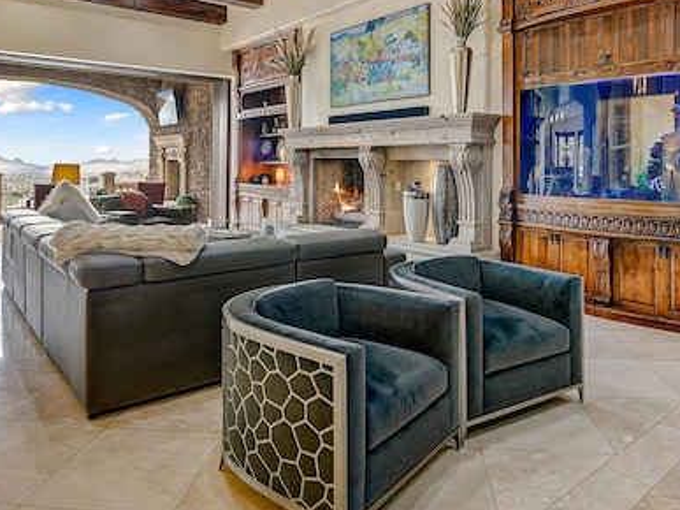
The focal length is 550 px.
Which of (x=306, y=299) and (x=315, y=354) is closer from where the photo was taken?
(x=315, y=354)

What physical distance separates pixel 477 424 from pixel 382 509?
694 millimetres

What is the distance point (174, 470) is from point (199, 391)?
79 centimetres

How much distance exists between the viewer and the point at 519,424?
258 centimetres

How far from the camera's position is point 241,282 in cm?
301

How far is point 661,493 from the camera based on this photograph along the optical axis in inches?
80.0

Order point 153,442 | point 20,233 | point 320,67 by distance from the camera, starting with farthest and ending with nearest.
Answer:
point 320,67, point 20,233, point 153,442

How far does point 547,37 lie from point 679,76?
3.66 feet

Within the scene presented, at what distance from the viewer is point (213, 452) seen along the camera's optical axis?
230 cm

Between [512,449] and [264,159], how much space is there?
7.32m

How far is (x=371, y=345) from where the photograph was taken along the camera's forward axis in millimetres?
2230

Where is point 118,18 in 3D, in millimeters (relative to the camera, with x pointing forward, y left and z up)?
(7983, 3289, 3521)

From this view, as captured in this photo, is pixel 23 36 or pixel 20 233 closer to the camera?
pixel 20 233

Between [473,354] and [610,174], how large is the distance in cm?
278

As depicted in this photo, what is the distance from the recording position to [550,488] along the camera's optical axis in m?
2.06

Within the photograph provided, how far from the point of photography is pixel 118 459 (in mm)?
2238

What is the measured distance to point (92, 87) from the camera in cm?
1146

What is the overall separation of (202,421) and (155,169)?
37.0 feet

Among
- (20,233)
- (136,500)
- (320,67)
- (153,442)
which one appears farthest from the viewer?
(320,67)

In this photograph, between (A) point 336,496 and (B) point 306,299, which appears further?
(B) point 306,299

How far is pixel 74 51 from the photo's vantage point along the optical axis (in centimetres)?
762

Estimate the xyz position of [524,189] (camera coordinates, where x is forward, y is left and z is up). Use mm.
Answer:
(4931, -1664, 602)

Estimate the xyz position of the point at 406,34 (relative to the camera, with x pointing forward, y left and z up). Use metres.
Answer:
(5.81, -0.73, 2.40)
